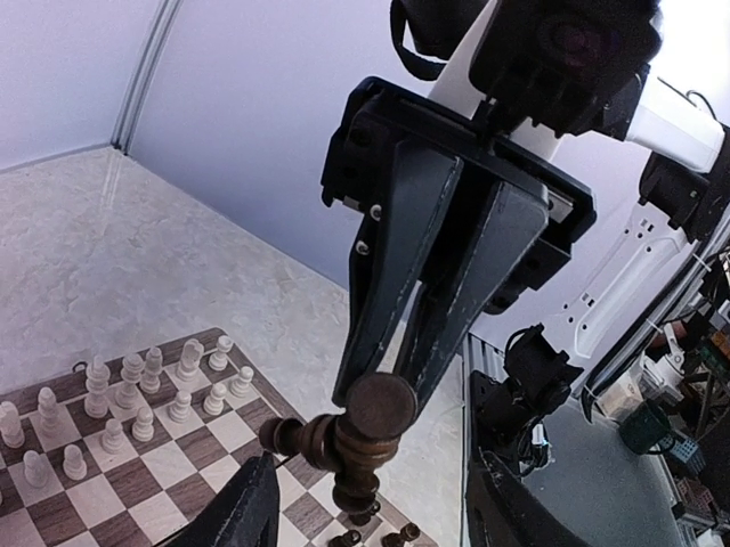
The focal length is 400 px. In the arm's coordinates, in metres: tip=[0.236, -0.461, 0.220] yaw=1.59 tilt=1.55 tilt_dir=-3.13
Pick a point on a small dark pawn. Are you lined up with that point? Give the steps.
Small dark pawn: at (408, 532)
Going straight down, the gripper lands at: (371, 473)
Offset right in the picture ~ 0.118 m
Offset up in the picture ~ 0.078 m (measured in the arm's xy plane; from this camera angle, the point appears below the landing spot)
Picture right, in the arm's axes = (cos(yaw), sin(yaw)) = (cos(1.59), sin(1.59)) = (-0.019, 1.000)
Picture up, in the arm's axes = (-sin(yaw), cos(yaw)) = (-1.000, -0.019)
Move = offset right * picture right + offset up * picture up = 0.118 * (-0.019, 1.000) + 0.078 * (-1.000, -0.019) = (-0.080, 0.117) m
Goal = tip + move = (0.236, -0.461) + (-0.080, 0.117) = (0.156, -0.344) m
Length of the move = sqrt((-0.080)**2 + 0.117**2) = 0.142 m
Lined up (within 0.02 m)? 0.142 >= 0.02, so no
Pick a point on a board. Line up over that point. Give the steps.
Board: at (143, 492)
Going straight down, the gripper lands at: (371, 473)
Offset right in the picture ~ -0.069 m
Offset up in the picture ~ 0.058 m (measured in the arm's xy plane; from this camera angle, the point appears below the landing spot)
Picture right, in the arm's axes = (cos(yaw), sin(yaw)) = (cos(1.59), sin(1.59)) = (-0.019, 1.000)
Picture up, in the arm's axes = (-sin(yaw), cos(yaw)) = (-1.000, -0.019)
Move = offset right * picture right + offset up * picture up = -0.069 * (-0.019, 1.000) + 0.058 * (-1.000, -0.019) = (-0.057, -0.070) m
Goal = tip + move = (0.236, -0.461) + (-0.057, -0.070) = (0.179, -0.531) m
Length of the move = sqrt((-0.057)**2 + (-0.070)**2) = 0.090 m
Already lined up (within 0.02 m)? 0.090 >= 0.02, so no
